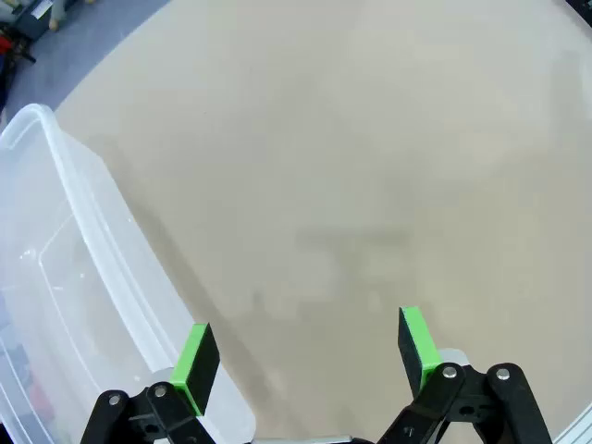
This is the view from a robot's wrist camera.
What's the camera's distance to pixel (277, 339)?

Close to 247 mm.

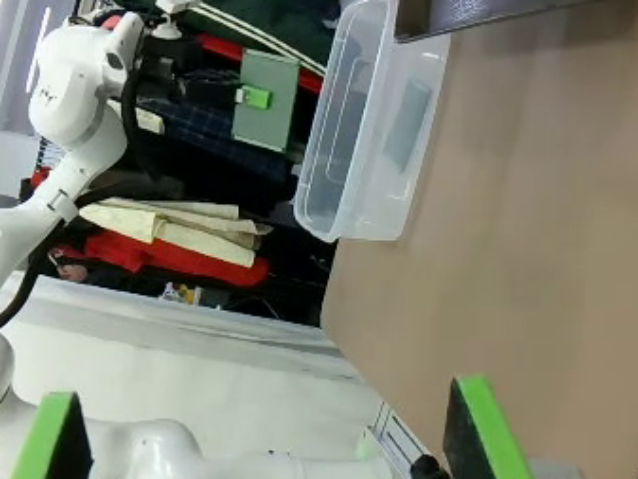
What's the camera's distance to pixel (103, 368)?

Close to 990 mm.

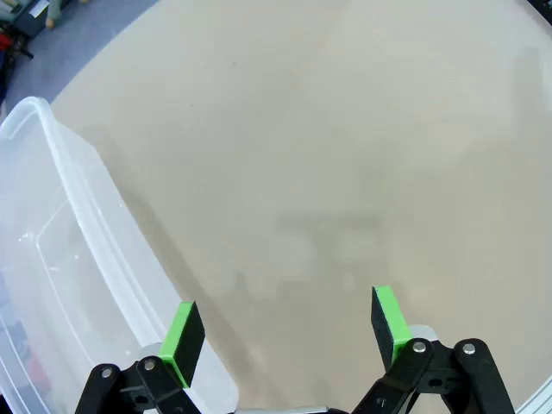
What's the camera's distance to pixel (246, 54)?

Close to 272 mm.

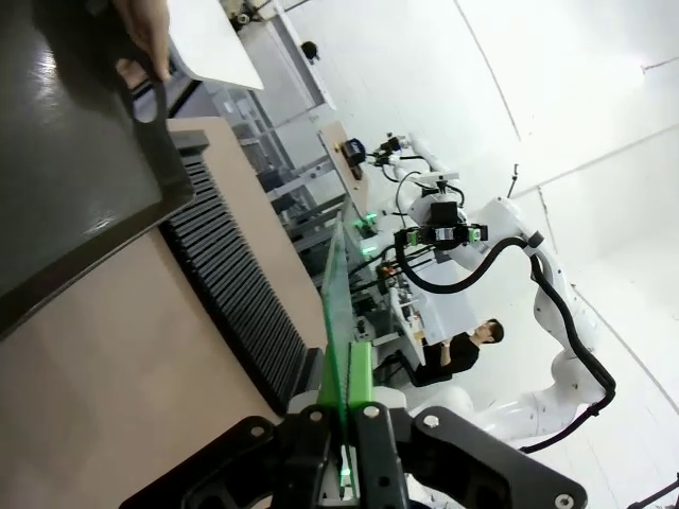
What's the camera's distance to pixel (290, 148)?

Close to 3958 mm.

